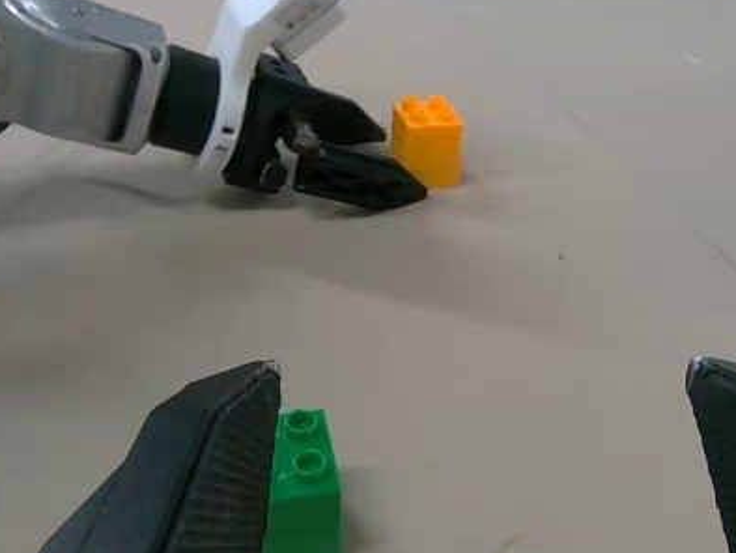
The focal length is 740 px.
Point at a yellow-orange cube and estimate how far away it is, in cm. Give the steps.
Position in the image: (426, 126)
Edges: (426, 99), (426, 185)
Span in the image = 185 - 99 = 86 px
True span ≈ 4.6 cm
Distance = focal length × true span / span in the image = 740 × 4.6 / 86 = 39.6 cm
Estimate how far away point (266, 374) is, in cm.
9.8
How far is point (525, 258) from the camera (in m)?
0.364
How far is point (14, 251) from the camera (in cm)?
31.8
